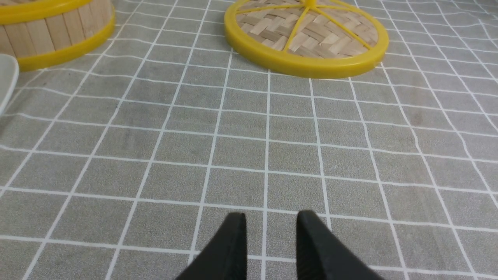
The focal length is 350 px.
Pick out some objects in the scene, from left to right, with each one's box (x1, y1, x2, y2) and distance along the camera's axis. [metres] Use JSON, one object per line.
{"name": "white plate", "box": [0, 54, 19, 115], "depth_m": 0.333}
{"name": "yellow woven basket", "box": [0, 0, 115, 71], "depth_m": 0.366}
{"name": "yellow woven basket lid", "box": [225, 0, 388, 78], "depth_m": 0.441}

